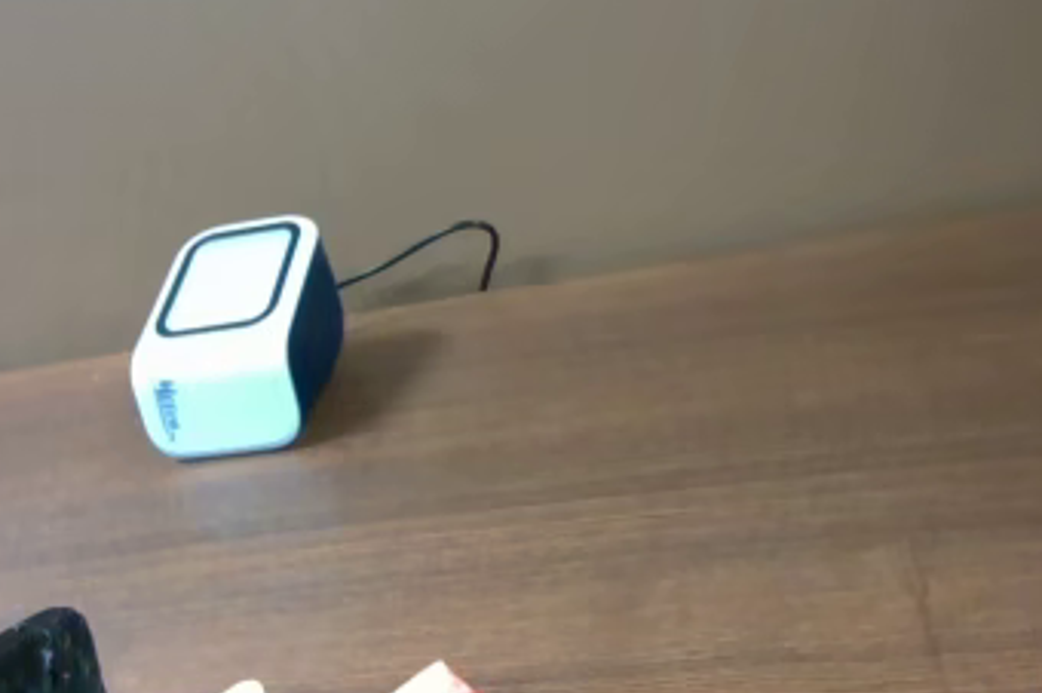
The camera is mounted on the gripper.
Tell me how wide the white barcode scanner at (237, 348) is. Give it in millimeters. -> 111 millimeters
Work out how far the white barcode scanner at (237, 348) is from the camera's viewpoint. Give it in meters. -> 0.504 meters
